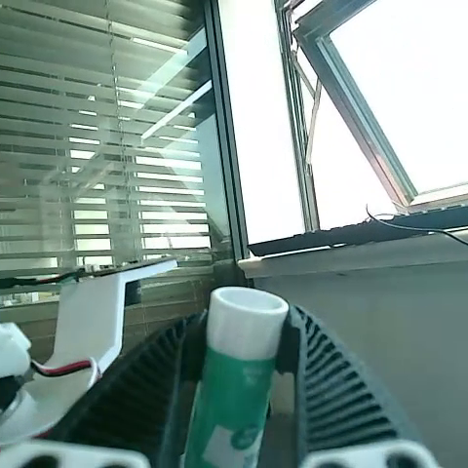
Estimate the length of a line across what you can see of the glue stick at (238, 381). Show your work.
Physical size ≈ 2.0 cm
Edges: (202, 375), (271, 387)
Apparent size = √((271 - 202)² + (387 - 375)²) = 70 px
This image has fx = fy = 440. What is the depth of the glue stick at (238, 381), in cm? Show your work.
Depth = focal length × physical size / apparent size = 440 × 2.0 / 70 = 12.6 cm
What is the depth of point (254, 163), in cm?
79.7
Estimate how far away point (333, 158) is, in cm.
92.2
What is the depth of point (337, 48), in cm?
96.5
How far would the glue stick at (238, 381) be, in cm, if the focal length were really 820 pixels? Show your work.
Depth = focal length × physical size / apparent size = 820 × 2.0 / 70 = 23.4 cm
